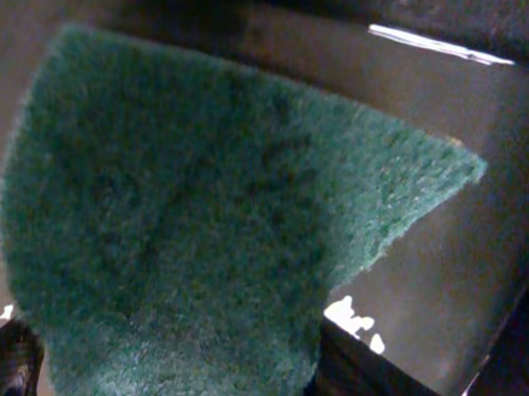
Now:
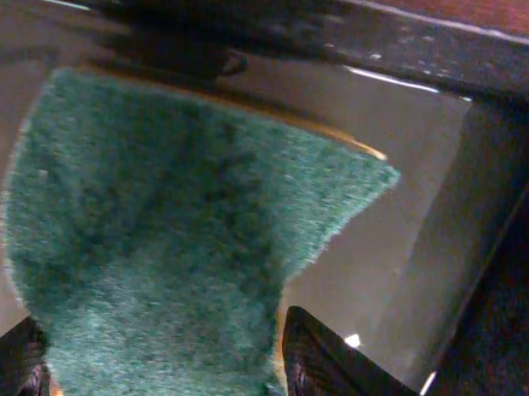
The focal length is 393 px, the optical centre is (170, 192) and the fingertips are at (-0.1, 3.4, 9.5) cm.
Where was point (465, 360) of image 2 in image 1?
[511, 373]
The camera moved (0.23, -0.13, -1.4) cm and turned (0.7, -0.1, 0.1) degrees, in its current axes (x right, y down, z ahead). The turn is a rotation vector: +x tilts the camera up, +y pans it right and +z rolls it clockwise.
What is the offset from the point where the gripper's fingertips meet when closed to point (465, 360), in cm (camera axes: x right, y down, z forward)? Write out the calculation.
In image 1: (511, 373)
Lens distortion: small
Corrected for the turn = (511, 373) rotated by (-0.7, 0.1, -0.1) degrees = (514, 379)
Disparity in x = 514 - 465 = 49 px
Pixels from centre = 514 - 170 = 344 px
Depth = (focal length * move right - pixels from centre * move ahead) / disparity = (393 * 0.23 - 344 * (-1.4)) / 49 = (90.39 - (-481.6)) / 49 = 571.99 / 49 = 11.7 cm
Right of the camera ≈ 8.9 cm
Down from the camera ≈ 5.1 cm
Offset = (right, down, depth) - fingertips = (8.9, 5.1, 11.7) - (-0.1, 3.4, 9.5) = (9.0, 1.7, 2.2) cm
Between the fingers? no
